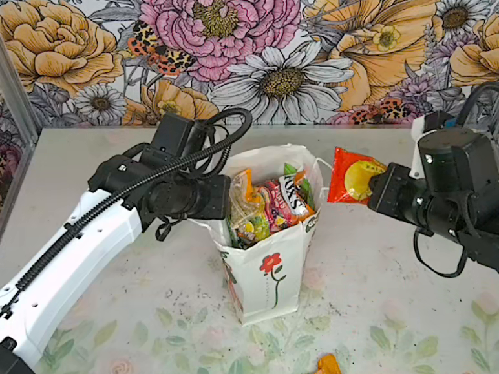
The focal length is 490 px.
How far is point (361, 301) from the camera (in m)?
0.949
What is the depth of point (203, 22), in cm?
103.3
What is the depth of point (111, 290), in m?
0.948
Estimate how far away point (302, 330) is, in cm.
90.8
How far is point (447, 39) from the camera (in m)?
1.085
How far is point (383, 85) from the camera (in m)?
1.180
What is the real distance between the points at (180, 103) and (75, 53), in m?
0.264
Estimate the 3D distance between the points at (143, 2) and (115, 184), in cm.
59.3
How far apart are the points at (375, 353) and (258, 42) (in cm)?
67.5
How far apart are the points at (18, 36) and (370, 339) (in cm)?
95.0
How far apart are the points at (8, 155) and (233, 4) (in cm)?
62.3
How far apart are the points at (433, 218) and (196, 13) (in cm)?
68.6
